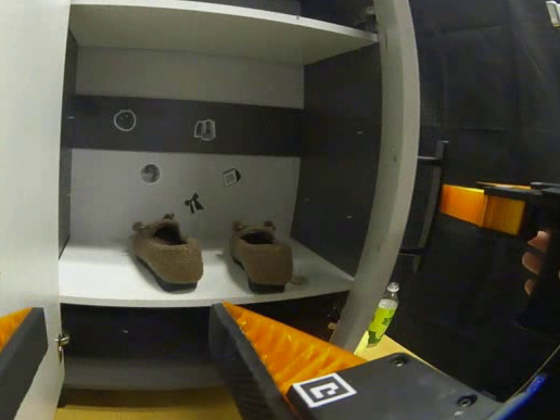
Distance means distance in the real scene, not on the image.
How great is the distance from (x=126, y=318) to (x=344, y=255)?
0.448m

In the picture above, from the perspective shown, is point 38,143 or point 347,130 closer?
point 38,143

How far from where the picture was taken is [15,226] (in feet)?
0.660

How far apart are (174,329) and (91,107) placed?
1.768ft

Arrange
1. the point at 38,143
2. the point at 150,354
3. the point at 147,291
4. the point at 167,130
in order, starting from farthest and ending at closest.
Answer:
the point at 167,130, the point at 150,354, the point at 147,291, the point at 38,143

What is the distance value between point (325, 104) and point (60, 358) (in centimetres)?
68.5

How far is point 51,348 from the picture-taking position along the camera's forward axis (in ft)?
1.089

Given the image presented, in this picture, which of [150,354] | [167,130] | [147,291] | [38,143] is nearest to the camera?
[38,143]

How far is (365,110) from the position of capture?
56.3 centimetres

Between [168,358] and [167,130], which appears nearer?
[168,358]

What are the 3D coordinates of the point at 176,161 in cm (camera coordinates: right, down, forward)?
(-21.0, -11.3, 67.7)

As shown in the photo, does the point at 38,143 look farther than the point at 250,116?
No

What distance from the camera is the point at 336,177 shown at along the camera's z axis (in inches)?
25.86

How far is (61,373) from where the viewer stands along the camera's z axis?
0.405 metres

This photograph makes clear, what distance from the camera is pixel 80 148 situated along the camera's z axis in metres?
0.583

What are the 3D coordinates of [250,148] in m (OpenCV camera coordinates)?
(-0.063, -0.150, 0.739)

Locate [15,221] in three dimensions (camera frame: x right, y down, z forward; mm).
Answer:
(-188, 18, 200)

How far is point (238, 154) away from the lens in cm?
73.1

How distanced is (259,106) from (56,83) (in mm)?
489

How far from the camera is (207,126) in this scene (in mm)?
686

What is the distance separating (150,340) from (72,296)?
0.262 meters

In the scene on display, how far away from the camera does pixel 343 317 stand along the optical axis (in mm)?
561

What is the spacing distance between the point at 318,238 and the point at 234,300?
0.911 feet
